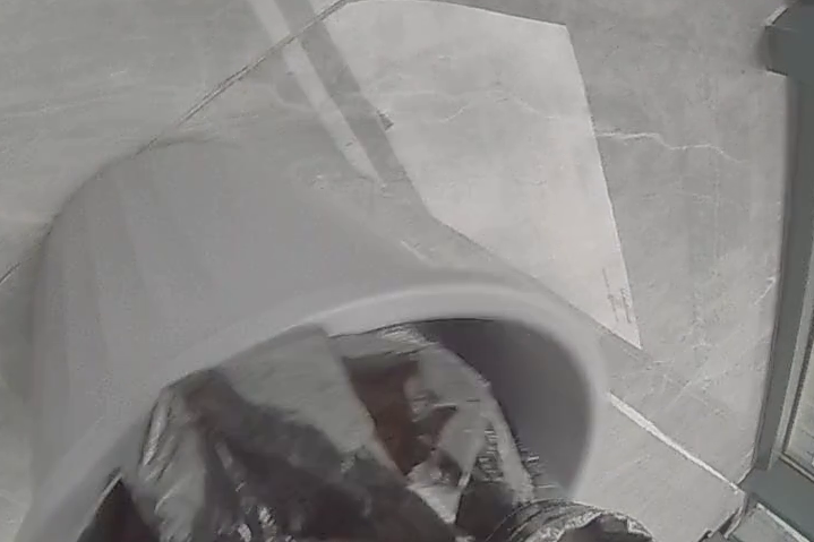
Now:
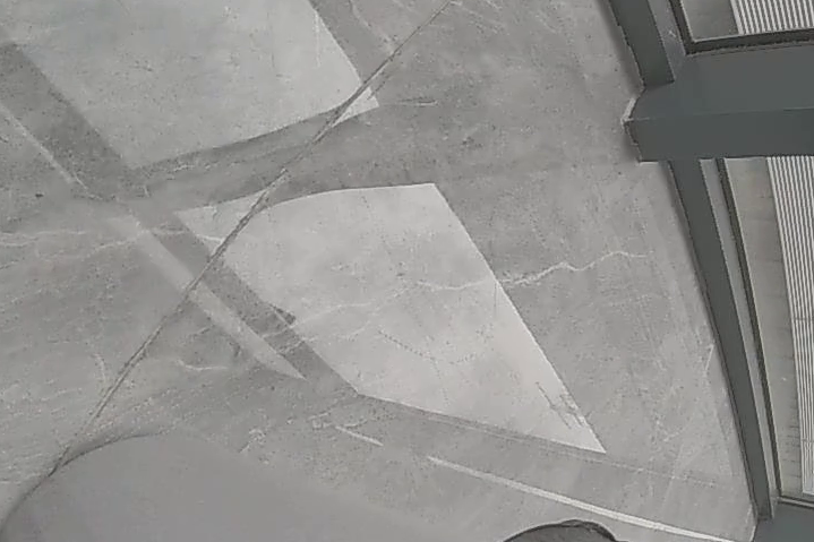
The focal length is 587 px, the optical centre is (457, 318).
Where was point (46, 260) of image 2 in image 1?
out of view
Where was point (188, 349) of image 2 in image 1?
[284, 83]
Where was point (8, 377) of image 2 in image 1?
[119, 61]
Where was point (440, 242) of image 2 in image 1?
[545, 68]
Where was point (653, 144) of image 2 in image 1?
[787, 58]
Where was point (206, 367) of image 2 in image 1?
[295, 105]
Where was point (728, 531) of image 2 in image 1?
[720, 462]
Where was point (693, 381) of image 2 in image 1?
[744, 305]
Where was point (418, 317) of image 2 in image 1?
[500, 129]
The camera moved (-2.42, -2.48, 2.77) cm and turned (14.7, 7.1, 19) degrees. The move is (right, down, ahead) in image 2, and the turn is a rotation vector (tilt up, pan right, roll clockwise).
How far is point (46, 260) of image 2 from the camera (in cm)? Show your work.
In image 1: out of view, so can't triangulate
Depth ≈ 24.5 cm
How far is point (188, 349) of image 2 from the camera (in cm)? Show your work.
In image 1: (284, 83)
Lens distortion: too large to triangulate
Depth ≈ 30.8 cm
